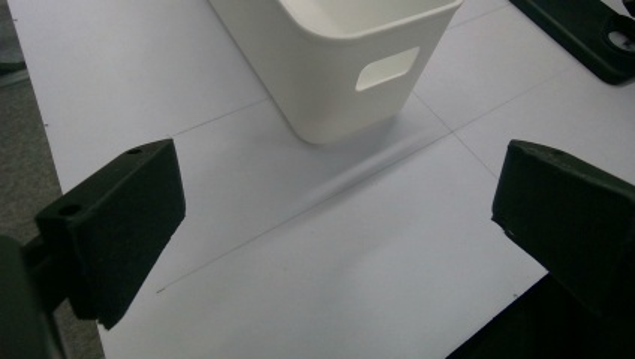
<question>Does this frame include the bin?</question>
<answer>Yes</answer>
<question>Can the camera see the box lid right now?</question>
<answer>No</answer>
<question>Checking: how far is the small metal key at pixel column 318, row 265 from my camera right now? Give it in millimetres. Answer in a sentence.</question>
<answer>I don't see any small metal key in this image.</answer>
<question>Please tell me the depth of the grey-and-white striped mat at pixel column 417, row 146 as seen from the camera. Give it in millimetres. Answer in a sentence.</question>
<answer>I don't see any grey-and-white striped mat in this image.</answer>
